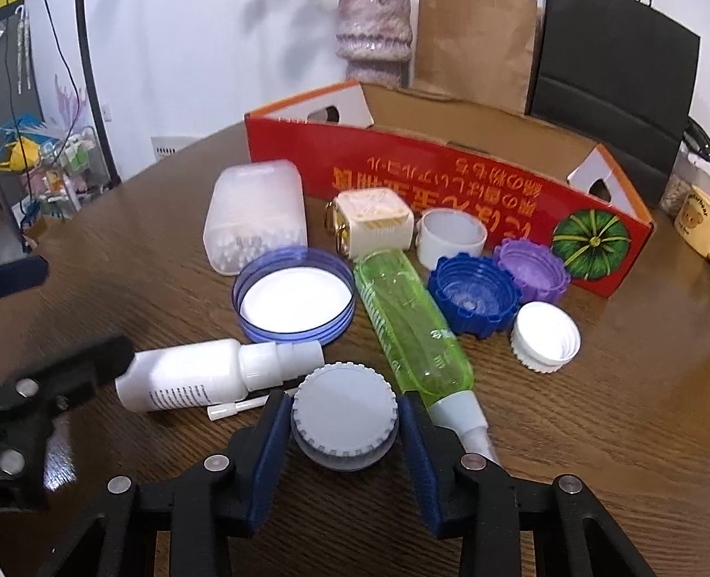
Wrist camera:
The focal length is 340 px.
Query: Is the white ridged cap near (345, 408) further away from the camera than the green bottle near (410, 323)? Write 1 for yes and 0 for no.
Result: 0
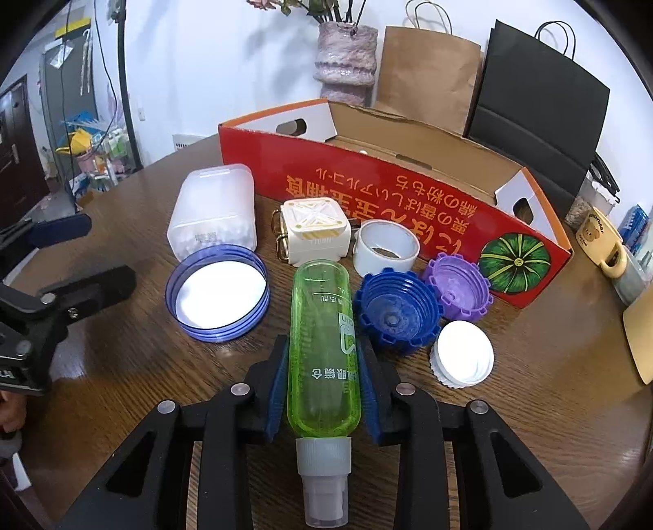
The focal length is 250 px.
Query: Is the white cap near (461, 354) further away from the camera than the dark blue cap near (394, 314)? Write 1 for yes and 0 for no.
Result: 0
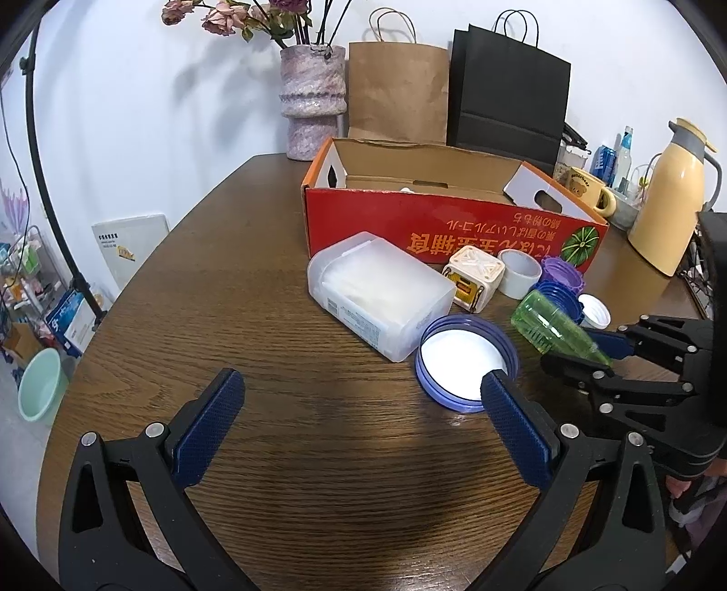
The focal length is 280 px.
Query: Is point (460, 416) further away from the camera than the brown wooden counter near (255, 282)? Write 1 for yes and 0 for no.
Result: 0
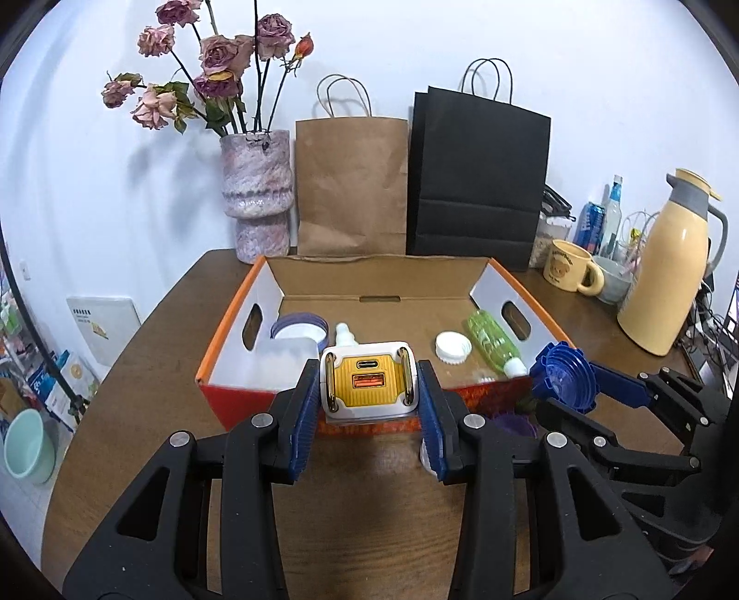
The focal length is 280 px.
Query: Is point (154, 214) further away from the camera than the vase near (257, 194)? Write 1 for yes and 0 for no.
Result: 1
